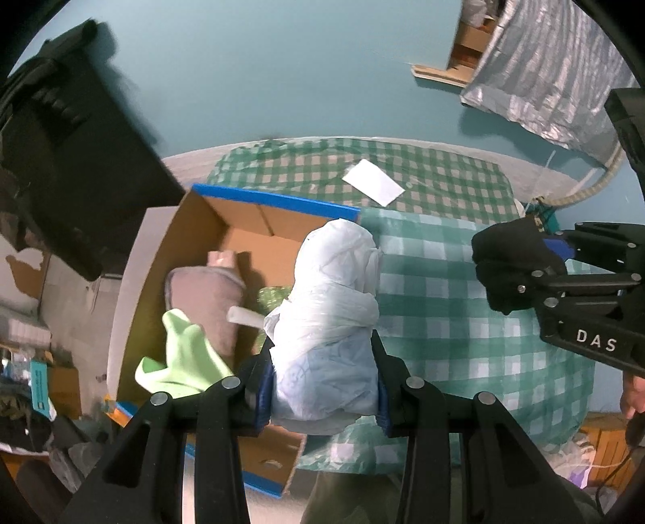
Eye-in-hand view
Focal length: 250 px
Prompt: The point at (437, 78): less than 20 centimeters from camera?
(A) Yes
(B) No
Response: (B)

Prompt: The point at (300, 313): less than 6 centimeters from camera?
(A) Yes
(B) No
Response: (B)

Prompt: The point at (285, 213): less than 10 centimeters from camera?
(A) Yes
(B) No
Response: (B)

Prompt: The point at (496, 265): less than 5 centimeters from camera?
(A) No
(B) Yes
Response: (A)

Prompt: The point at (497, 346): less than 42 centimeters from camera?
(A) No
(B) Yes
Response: (B)

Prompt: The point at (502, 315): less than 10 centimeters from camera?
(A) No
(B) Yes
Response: (A)

